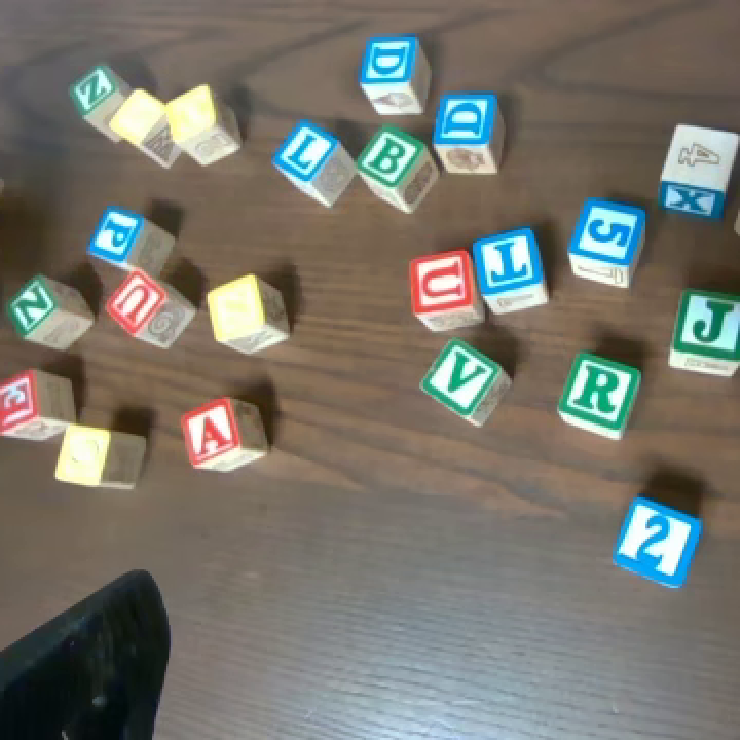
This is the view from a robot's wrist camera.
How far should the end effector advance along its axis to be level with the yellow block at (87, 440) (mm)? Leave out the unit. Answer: 239
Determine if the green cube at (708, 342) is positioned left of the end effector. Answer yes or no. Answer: No.
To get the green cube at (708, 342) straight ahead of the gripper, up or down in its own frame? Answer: down
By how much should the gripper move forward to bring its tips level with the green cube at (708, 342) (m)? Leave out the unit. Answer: 0.199
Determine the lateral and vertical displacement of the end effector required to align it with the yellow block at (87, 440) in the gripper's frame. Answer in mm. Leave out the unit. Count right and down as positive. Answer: (-204, 116)
